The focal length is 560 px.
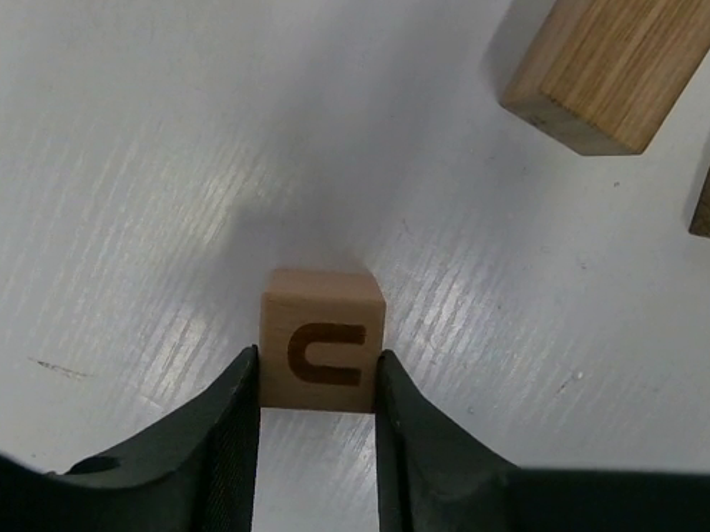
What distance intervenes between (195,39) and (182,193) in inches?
1.58

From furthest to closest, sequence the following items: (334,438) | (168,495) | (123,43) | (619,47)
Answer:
(334,438) > (123,43) > (619,47) > (168,495)

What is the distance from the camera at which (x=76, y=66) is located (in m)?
0.146

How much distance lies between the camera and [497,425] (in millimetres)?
172

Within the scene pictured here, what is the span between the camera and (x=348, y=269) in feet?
0.527

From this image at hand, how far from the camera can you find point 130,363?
0.529ft

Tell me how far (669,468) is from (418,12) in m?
0.160

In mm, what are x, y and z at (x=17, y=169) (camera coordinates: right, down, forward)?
(-91, -26, 150)

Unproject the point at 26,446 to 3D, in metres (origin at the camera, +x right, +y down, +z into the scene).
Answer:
(-0.100, 0.055, 0.164)

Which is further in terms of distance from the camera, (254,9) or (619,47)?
(254,9)

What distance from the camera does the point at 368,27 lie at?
0.491ft

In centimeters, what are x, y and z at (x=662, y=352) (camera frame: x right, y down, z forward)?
(9.4, 2.7, 17.2)

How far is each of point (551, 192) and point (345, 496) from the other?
0.366 feet

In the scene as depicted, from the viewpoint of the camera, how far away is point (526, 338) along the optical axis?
16.8 cm

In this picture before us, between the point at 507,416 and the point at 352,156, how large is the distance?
0.092 meters

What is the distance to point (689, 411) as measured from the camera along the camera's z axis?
176mm

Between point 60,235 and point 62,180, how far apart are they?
0.015 meters

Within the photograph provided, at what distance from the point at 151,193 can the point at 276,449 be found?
8.4cm

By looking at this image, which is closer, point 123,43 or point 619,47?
point 619,47

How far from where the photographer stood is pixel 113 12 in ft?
0.475

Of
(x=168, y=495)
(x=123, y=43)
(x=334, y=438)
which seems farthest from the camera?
(x=334, y=438)

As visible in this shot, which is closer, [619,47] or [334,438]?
[619,47]

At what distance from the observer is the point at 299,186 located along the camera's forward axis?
15.6 centimetres
